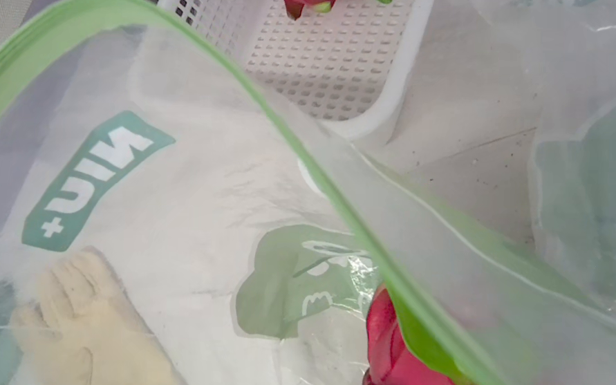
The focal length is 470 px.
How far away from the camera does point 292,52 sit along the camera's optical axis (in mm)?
481

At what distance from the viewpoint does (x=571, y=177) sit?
352 mm

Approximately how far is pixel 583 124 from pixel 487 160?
6.6 centimetres

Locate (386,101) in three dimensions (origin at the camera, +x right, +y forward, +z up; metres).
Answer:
(0.047, 0.308, 0.055)

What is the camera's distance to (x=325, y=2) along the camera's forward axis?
43.7 cm

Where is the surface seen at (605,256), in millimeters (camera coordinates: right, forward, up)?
(188, 328, -39)

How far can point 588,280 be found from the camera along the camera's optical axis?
1.070 feet

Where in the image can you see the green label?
(95,180)

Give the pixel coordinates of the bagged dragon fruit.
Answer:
[404, 380]

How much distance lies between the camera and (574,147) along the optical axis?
0.358 meters

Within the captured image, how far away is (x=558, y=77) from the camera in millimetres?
379

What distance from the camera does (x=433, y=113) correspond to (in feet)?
1.335

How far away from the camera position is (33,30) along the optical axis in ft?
0.437
